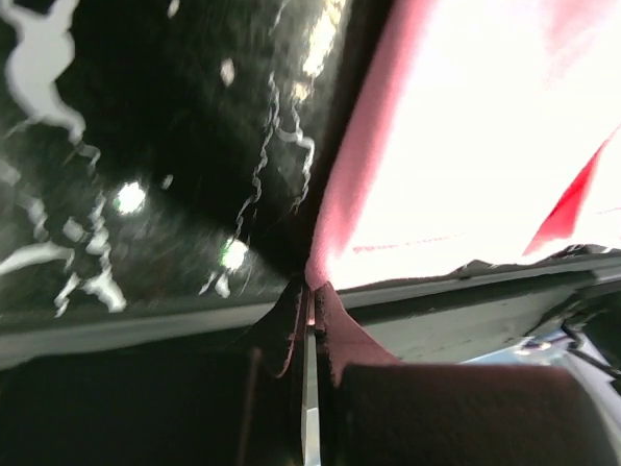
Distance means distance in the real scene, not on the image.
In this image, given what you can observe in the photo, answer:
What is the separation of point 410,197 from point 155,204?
0.072m

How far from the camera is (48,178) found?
3.28 inches

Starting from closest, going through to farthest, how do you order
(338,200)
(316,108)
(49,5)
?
(49,5), (316,108), (338,200)

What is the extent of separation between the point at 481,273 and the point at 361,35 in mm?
212

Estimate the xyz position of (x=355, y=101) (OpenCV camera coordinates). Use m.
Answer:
(0.011, -0.032, 0.098)

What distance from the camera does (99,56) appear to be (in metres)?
0.069

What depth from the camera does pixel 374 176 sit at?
0.111m

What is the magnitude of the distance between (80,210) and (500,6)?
0.103 m

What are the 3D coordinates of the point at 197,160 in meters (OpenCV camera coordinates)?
(-0.026, -0.017, 0.094)

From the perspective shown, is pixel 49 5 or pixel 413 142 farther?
pixel 413 142

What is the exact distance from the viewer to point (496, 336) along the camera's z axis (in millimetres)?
363

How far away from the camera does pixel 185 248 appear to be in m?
0.116

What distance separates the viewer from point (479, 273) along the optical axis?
10.19 inches

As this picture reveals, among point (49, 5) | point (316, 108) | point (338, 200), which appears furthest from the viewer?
point (338, 200)

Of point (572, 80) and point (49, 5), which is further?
point (572, 80)

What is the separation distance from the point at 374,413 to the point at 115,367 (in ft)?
0.071

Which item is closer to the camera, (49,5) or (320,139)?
(49,5)

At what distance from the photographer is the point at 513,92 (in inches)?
4.19

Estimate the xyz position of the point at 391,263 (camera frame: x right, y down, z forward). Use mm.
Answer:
(30, 11, 150)

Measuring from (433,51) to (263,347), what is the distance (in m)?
0.075

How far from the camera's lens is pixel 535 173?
0.143 metres

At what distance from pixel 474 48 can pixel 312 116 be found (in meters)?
0.041

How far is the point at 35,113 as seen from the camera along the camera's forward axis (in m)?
0.073
